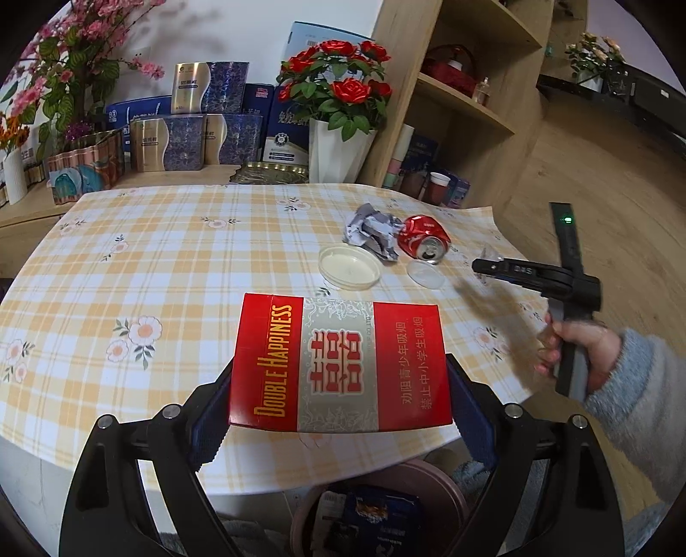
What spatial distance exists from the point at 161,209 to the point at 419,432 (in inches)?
20.19

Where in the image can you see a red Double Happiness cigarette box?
(338, 363)

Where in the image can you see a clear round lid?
(424, 274)

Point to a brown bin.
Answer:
[433, 484]

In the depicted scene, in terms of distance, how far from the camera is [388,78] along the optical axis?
541mm

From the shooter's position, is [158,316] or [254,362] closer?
[254,362]

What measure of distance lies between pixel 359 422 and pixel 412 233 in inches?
16.27

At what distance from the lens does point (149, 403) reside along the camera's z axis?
164 mm

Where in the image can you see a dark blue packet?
[377, 513]

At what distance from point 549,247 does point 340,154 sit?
0.70 m

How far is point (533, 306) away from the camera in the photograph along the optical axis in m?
0.45

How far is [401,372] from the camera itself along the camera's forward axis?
0.10 metres

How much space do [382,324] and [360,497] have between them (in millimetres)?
454

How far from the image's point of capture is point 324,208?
0.52 m

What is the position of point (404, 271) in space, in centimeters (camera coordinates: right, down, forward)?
(10.0, -2.2, 41.3)

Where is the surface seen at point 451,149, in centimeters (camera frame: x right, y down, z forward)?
(44.3, -54.7, 89.8)

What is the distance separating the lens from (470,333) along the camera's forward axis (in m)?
0.34

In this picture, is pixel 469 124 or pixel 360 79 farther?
pixel 469 124

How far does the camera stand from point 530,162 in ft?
2.23

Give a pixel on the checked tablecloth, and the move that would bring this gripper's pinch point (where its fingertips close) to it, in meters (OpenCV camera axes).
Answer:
[171,266], offset (-0.220, -0.059, 0.160)

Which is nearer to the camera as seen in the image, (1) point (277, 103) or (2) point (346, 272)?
(2) point (346, 272)

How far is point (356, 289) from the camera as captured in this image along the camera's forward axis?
34.7 centimetres
